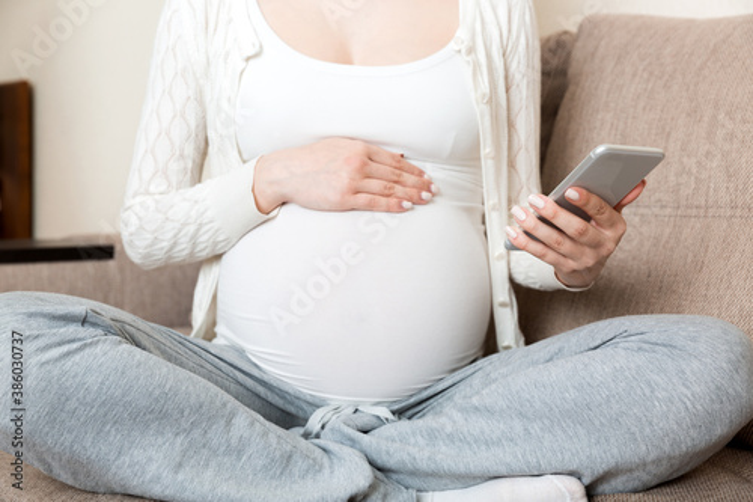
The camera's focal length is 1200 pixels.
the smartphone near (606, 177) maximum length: 14.0cm
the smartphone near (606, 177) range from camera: 94.4cm
